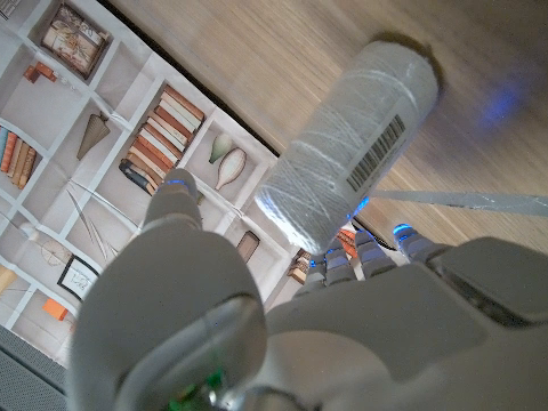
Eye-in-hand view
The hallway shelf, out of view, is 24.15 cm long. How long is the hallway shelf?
The hallway shelf is 24.15 cm long.
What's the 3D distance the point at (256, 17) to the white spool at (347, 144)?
around 14.8 centimetres
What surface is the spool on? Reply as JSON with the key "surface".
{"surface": "light brown wood-grain tabletop"}
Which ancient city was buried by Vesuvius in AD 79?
Pompeii
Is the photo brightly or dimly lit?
The lighting is moderate to dim, with a few blue glints.
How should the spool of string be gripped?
Around its middle, without snagging the string.
